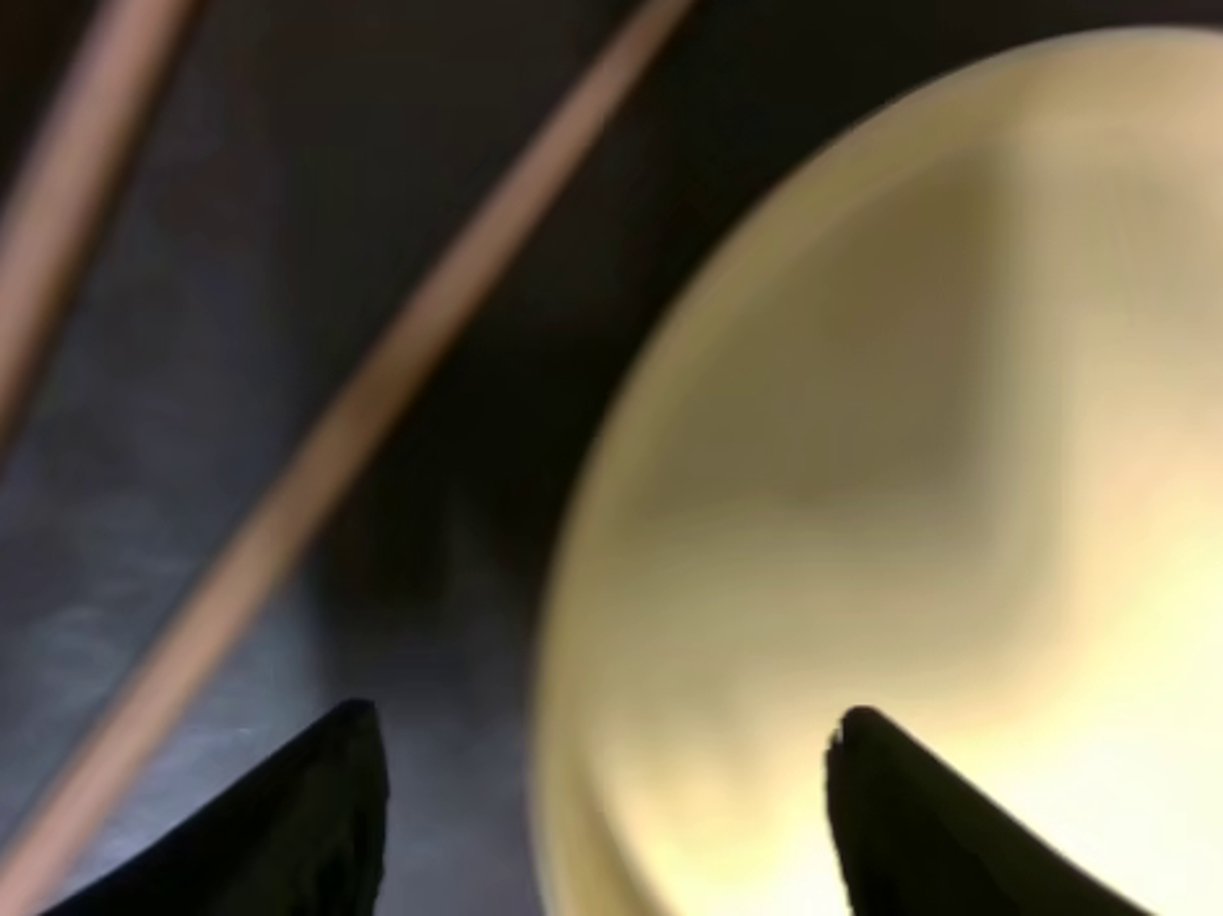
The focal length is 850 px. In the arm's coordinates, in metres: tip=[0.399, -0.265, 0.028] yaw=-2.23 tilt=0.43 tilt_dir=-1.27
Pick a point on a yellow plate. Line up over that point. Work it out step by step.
Yellow plate: pixel (995, 448)
Going straight down, the gripper lands at: (551, 658)
Error right in the picture ≈ 0.071 m
Error up in the picture ≈ 0.031 m
Picture right, in the arm's axes = (cos(yaw), sin(yaw)) = (cos(-2.23), sin(-2.23)) = (-0.612, -0.790)
Picture up, in the arm's axes = (-sin(yaw), cos(yaw)) = (0.790, -0.612)
Move = error right × picture right + error up × picture up = 0.071 × (-0.612, -0.790) + 0.031 × (0.790, -0.612) = (-0.019, -0.075) m
Target = tip + move = (0.399, -0.265) + (-0.019, -0.075) = (0.380, -0.340) m
Distance to move = √((-0.019)² + (-0.075)²) = 0.077 m
Lined up before the move (within 0.02 m)? 0.077 ≥ 0.02, so no
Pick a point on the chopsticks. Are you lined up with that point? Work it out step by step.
Chopsticks: pixel (334, 464)
Going straight down, the gripper lands at: (551, 658)
Error right in the picture ≈ -0.030 m
Error up in the picture ≈ 0.030 m
Picture right, in the arm's axes = (cos(yaw), sin(yaw)) = (cos(-2.23), sin(-2.23)) = (-0.612, -0.790)
Picture up, in the arm's axes = (-sin(yaw), cos(yaw)) = (0.790, -0.612)
Move = error right × picture right + error up × picture up = -0.030 × (-0.612, -0.790) + 0.030 × (0.790, -0.612) = (0.042, 0.005) m
Target = tip + move = (0.399, -0.265) + (0.042, 0.005) = (0.441, -0.260) m
Distance to move = √(0.042² + 0.005²) = 0.042 m
Lined up (within 0.02 m)? 0.042 ≥ 0.02, so no
